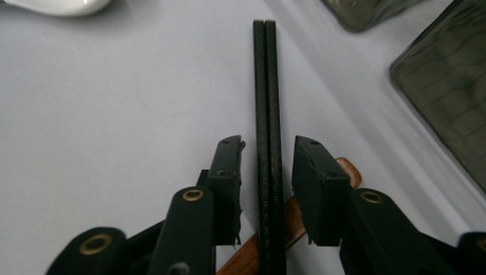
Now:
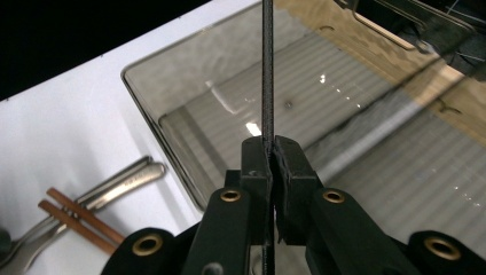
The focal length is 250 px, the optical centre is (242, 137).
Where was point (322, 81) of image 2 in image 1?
out of view
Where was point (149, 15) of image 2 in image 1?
out of view
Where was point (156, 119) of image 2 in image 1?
out of view
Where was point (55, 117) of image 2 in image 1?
out of view
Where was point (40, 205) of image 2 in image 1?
out of view
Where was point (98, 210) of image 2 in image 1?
out of view
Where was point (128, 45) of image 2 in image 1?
out of view
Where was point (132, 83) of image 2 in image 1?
out of view
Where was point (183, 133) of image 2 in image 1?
out of view
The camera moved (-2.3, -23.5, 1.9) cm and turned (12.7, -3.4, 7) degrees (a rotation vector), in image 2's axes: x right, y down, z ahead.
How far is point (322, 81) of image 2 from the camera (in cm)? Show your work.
Match in image 1: out of view, so can't triangulate
Estimated depth ≈ 28.3 cm
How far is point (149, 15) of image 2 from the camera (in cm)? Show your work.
Match in image 1: out of view, so can't triangulate
Estimated depth ≈ 40.3 cm
